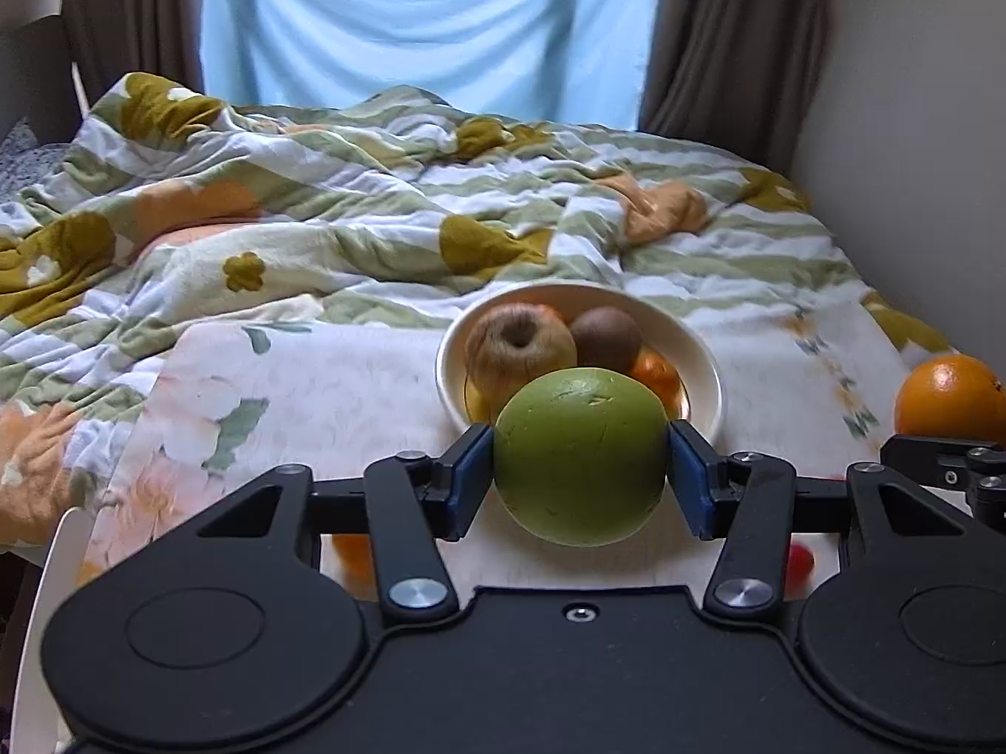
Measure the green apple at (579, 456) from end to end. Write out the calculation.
Real span ≈ 4.1 cm
Edge pixels: (494, 456), (666, 456)
Span in pixels = 666 − 494 = 172 px
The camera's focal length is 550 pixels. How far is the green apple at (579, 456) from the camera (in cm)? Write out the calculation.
Distance = focal length × real span ÷ span in pixels = 550 × 4.1 ÷ 172 = 13.1 cm
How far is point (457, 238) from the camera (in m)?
0.78
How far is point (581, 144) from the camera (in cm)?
118.4
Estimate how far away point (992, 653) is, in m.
0.04
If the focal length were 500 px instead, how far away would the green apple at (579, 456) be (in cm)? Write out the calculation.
Distance = focal length × real span ÷ span in pixels = 500 × 4.1 ÷ 172 = 11.9 cm
